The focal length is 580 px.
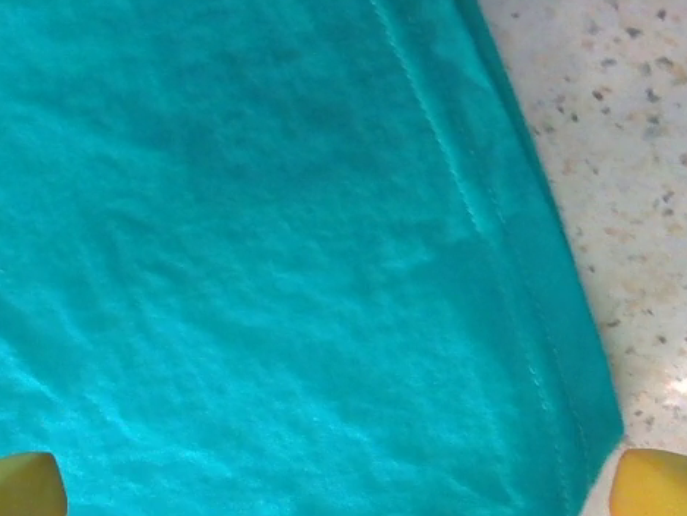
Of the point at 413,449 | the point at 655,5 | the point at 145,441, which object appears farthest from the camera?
the point at 145,441

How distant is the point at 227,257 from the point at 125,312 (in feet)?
0.123

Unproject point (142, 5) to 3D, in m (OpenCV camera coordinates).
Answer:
(-0.052, -0.065, 0.147)

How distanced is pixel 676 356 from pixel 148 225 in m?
0.134

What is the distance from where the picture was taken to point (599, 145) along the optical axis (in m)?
0.125

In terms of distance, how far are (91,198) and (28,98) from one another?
0.035 metres

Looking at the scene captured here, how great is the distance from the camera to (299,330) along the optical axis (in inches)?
5.90

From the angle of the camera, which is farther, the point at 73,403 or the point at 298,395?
the point at 73,403

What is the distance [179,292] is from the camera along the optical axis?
0.158m

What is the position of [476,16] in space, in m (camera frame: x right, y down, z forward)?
(0.029, -0.053, 0.127)

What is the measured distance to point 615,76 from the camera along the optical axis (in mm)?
122

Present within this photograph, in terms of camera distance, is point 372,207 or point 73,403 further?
point 73,403

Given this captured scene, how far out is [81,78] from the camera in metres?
0.155

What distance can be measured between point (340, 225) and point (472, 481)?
0.072 metres

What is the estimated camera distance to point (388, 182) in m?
0.137

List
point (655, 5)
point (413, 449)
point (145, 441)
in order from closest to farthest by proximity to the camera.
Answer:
point (655, 5), point (413, 449), point (145, 441)

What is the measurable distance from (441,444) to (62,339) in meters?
0.115

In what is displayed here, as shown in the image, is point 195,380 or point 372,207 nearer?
point 372,207

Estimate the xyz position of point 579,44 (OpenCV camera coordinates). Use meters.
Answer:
(0.050, -0.045, 0.123)

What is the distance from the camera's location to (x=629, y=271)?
12.7 cm

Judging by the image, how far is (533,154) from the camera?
129 mm

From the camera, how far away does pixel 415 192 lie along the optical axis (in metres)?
0.136

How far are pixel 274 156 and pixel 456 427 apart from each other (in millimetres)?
81
